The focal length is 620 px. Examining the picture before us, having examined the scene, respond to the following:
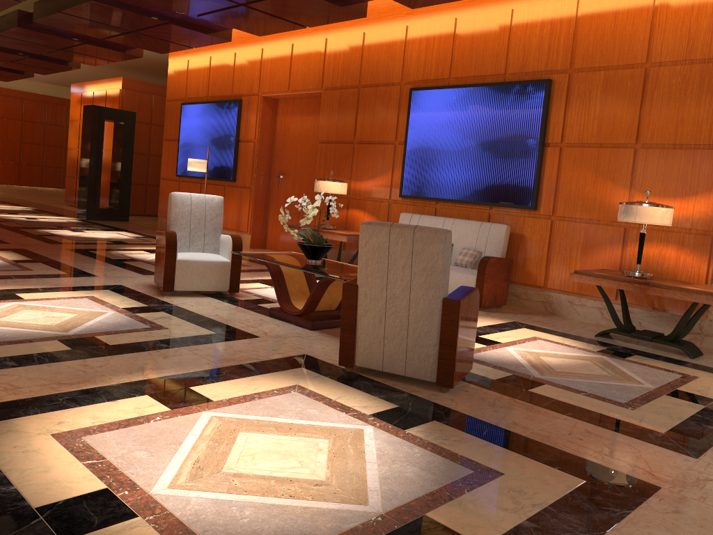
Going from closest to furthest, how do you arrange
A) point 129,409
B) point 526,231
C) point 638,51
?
point 129,409 → point 638,51 → point 526,231

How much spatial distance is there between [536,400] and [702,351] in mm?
2843

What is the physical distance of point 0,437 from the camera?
249cm

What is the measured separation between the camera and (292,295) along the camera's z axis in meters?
5.38

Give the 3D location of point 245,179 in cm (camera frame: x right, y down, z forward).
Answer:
(-194, -111, 1079)

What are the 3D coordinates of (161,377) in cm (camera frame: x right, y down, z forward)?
(-108, 75, 343)

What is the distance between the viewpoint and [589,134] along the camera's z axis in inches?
258

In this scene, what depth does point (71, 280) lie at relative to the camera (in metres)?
6.10

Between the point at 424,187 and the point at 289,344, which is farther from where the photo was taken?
the point at 424,187

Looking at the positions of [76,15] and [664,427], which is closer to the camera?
[664,427]

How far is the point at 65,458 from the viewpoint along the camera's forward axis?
7.76 ft

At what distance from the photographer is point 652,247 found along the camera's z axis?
6088 mm

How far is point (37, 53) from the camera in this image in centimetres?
1223

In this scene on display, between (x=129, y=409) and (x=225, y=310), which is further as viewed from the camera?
(x=225, y=310)

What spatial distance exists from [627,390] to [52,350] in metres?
3.66

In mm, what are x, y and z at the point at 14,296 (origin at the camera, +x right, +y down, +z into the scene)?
(-2843, 445, 5126)

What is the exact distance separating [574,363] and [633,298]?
197 centimetres

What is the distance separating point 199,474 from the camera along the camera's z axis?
7.67 feet

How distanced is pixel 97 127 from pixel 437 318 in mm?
11954

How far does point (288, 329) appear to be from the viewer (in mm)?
4892

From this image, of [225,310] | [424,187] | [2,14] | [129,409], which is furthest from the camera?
[2,14]

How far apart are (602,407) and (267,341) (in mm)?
2251

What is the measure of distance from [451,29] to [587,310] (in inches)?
151
